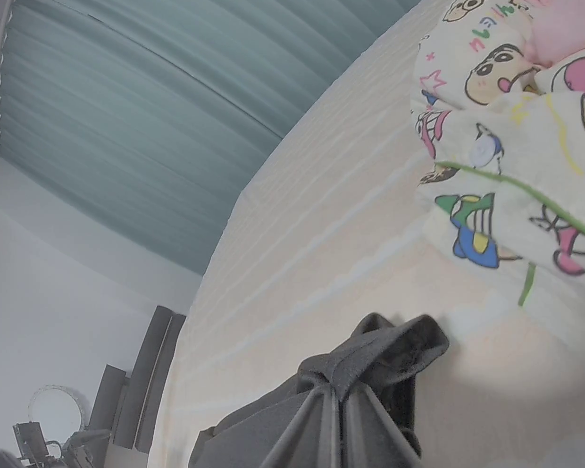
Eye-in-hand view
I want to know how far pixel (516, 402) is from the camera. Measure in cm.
About 5.8 cm.
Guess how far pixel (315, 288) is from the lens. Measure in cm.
About 23.4 cm.
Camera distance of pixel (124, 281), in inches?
About 76.8 in.
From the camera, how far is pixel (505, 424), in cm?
About 5.7 cm.
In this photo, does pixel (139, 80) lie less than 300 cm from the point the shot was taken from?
Yep.
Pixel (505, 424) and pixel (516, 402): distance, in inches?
About 0.4 in.
